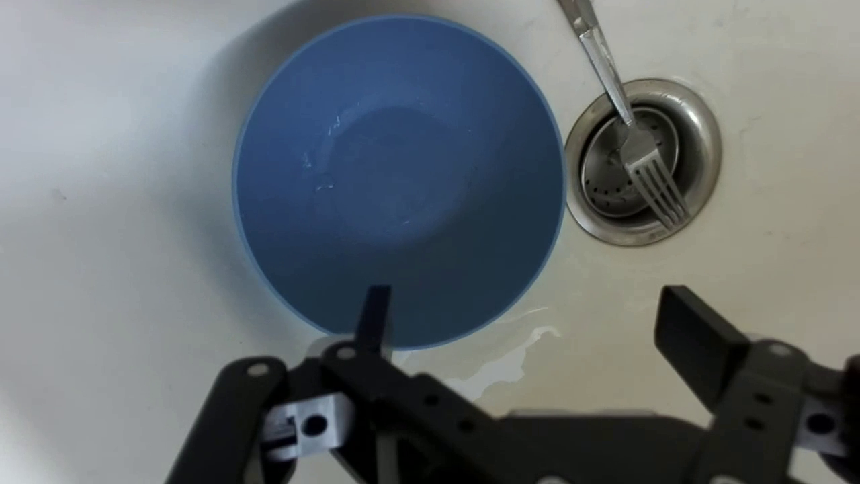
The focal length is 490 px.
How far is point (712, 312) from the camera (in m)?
0.14
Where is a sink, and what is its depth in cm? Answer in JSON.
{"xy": [101, 302], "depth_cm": 33.0}
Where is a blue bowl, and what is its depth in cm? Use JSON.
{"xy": [403, 167], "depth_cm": 32.4}
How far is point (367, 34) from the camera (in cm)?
24.3
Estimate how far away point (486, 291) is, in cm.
29.4
